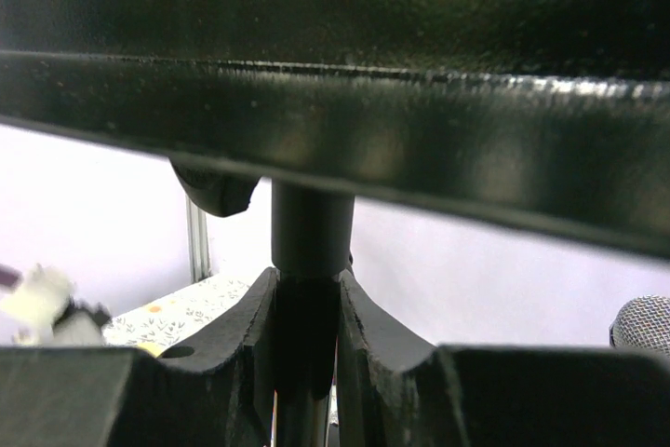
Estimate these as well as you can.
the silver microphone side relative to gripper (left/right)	right
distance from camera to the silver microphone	0.245 metres
